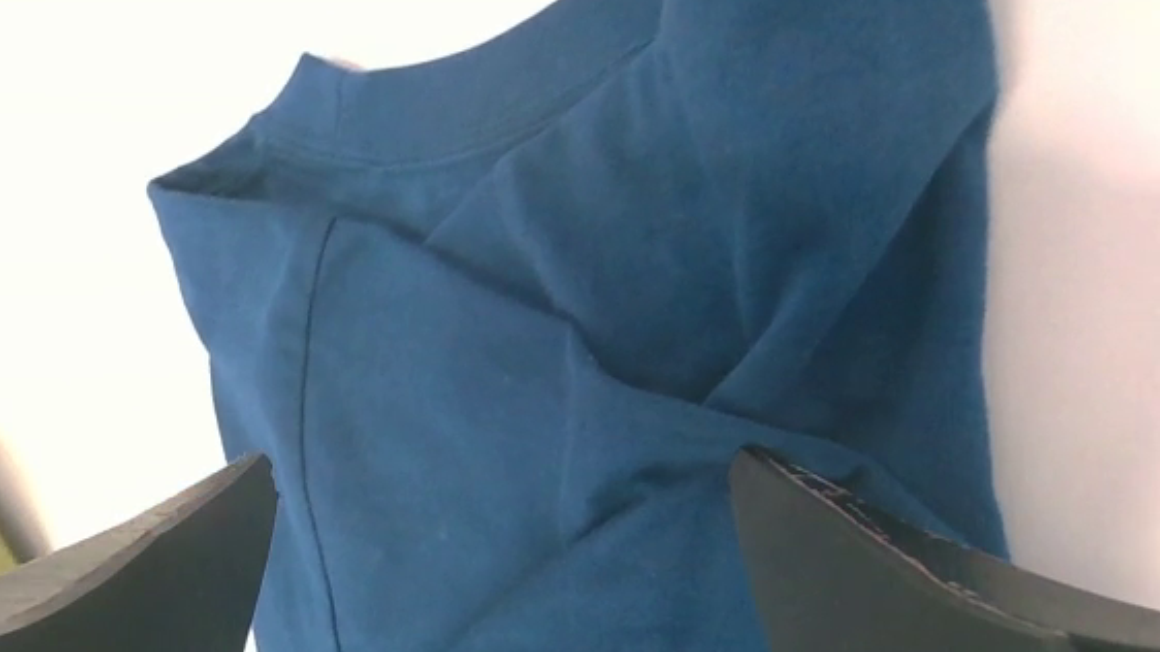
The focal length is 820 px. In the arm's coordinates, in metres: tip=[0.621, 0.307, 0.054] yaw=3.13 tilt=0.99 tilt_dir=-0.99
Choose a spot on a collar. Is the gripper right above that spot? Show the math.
Collar: at (446, 98)
Spot straight below the gripper: (593, 444)
Gap right in the image ≈ -0.056 m
Gap up in the image ≈ 0.080 m
Image right, in the arm's axes = (cos(yaw), sin(yaw)) = (cos(3.13), sin(3.13)) = (-1.000, 0.012)
Image up, in the arm's axes = (-sin(yaw), cos(yaw)) = (-0.012, -1.000)
Move = gap right × image right + gap up × image up = -0.056 × (-1.000, 0.012) + 0.080 × (-0.012, -1.000) = (0.055, -0.081) m
New position = tip + move = (0.621, 0.307) + (0.055, -0.081) = (0.676, 0.226) m
Length of the move = √(0.055² + (-0.081)²) = 0.098 m
Lined up (within 0.02 m)? 0.098 ≥ 0.02, so no
